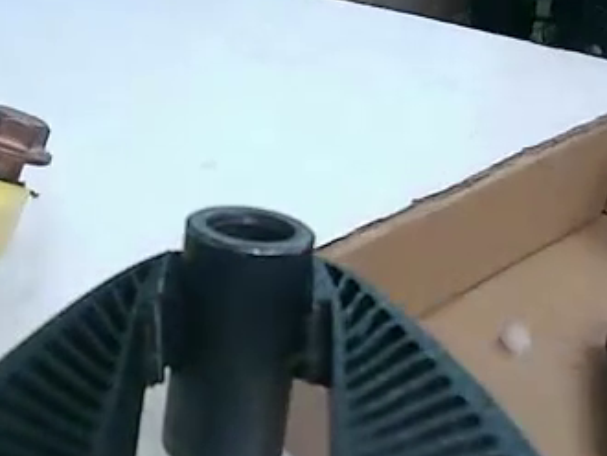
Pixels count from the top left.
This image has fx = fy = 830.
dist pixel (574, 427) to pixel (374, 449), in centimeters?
Approx. 14.4cm.

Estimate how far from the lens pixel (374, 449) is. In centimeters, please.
Approx. 9.2cm.

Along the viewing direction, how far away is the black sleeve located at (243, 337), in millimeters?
Approx. 121mm.

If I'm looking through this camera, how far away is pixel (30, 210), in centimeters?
Approx. 31.1cm.

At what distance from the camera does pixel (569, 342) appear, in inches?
Approx. 9.5in.

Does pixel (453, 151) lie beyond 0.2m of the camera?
Yes.

